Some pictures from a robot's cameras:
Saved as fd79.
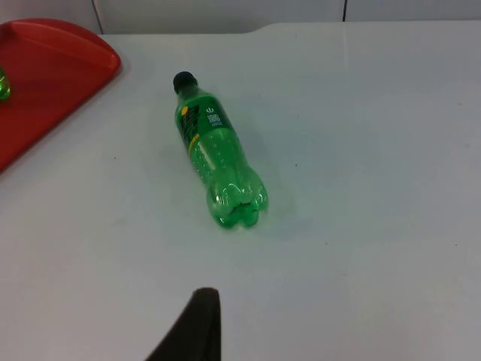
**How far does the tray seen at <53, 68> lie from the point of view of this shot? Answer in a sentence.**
From the viewpoint of this photo, the tray seen at <53, 68> is 67.3 cm away.

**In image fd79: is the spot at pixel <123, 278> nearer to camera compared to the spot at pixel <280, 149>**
Yes

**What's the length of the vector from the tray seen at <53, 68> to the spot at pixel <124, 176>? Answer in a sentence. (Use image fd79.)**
Going straight from the tray seen at <53, 68> to the spot at pixel <124, 176> covers 25.8 cm.

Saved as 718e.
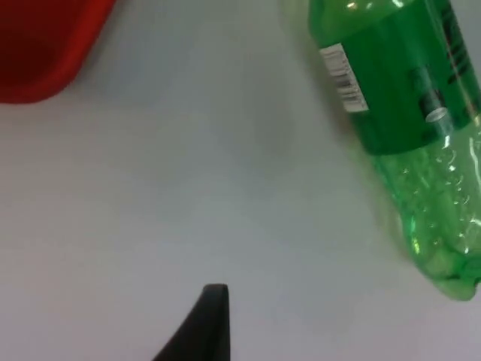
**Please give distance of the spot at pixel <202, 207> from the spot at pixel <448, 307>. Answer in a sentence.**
A straight line from the spot at pixel <202, 207> to the spot at pixel <448, 307> would be 17.7 cm long.

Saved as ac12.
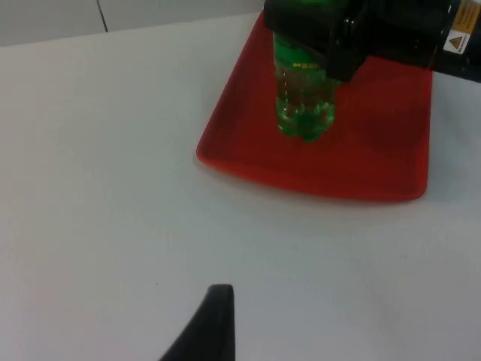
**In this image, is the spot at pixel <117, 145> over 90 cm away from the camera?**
No

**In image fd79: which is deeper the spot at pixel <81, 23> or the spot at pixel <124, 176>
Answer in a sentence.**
Of the pair the spot at pixel <81, 23> and the spot at pixel <124, 176>, the one farther out is the spot at pixel <81, 23>.

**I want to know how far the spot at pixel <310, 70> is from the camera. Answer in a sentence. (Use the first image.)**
From the lens, the spot at pixel <310, 70> is about 64.1 cm away.

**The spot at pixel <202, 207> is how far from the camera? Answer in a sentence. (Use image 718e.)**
The spot at pixel <202, 207> has a depth from the camera of 23.3 cm.

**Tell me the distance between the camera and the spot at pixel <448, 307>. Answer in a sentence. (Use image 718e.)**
Looking through the camera, the spot at pixel <448, 307> is about 29.7 cm away.

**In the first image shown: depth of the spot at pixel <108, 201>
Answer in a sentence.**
Along the camera's viewing axis, the spot at pixel <108, 201> is 50.7 cm out.

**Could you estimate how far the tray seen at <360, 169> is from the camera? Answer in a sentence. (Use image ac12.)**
The tray seen at <360, 169> lies at roughly 51.5 cm from the camera.

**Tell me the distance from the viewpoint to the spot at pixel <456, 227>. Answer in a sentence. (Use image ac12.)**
The distance between the lens and the spot at pixel <456, 227> is 46.6 cm.

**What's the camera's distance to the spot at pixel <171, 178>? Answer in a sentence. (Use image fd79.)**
Relative to the camera, the spot at pixel <171, 178> sits at a depth of 52.3 cm.

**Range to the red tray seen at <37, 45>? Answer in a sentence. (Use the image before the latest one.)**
The red tray seen at <37, 45> lies at roughly 19.4 cm from the camera.

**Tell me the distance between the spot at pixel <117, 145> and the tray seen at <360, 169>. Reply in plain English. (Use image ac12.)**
Straight-line distance, the spot at pixel <117, 145> to the tray seen at <360, 169>: 28.8 cm.

